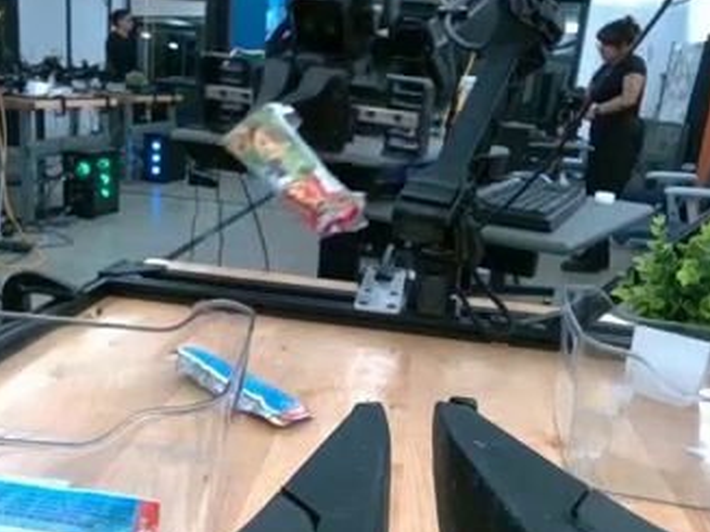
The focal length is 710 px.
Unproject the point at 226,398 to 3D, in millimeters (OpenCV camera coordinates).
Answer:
(-65, 67, 354)

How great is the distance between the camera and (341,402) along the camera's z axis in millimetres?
592

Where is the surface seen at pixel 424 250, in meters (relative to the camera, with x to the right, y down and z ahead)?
(0.076, -0.016, 0.782)

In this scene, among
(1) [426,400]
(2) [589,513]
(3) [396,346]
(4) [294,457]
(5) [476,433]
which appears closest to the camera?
(2) [589,513]

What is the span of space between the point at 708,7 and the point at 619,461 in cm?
492.9

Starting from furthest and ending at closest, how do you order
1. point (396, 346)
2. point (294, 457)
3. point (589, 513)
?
1. point (396, 346)
2. point (294, 457)
3. point (589, 513)

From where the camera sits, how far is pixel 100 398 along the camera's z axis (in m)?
0.547

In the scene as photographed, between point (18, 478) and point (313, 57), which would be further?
point (313, 57)

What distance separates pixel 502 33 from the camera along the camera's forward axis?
793mm

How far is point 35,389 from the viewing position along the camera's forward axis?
1.799 ft

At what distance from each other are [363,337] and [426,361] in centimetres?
8.6

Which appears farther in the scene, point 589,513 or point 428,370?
point 428,370

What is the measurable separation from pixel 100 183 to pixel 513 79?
4.166m

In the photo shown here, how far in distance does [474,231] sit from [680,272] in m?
0.213

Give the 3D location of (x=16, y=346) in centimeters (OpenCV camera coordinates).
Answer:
(-30.2, 7.2, 61.6)

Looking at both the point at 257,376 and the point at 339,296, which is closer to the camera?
the point at 257,376

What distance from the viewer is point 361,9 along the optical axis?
0.532 m

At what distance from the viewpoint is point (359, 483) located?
0.246 feet

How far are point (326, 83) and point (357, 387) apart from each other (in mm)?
268

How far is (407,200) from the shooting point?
74.8 cm

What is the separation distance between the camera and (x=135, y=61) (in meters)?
4.888

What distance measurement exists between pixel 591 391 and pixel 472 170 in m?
0.334

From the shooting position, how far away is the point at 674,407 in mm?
478
